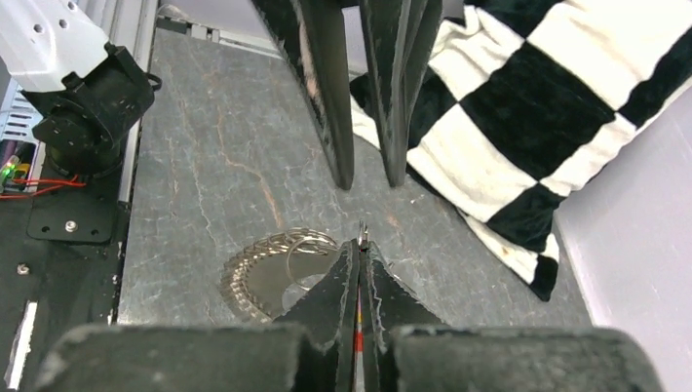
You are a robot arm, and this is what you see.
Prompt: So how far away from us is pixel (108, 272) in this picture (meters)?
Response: The depth is 0.422 m.

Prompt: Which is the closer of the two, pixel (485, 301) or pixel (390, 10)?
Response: Pixel (390, 10) is closer.

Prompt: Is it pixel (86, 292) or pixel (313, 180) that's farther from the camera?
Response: It would be pixel (313, 180).

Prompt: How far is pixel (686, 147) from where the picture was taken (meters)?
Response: Close to 0.615 m.

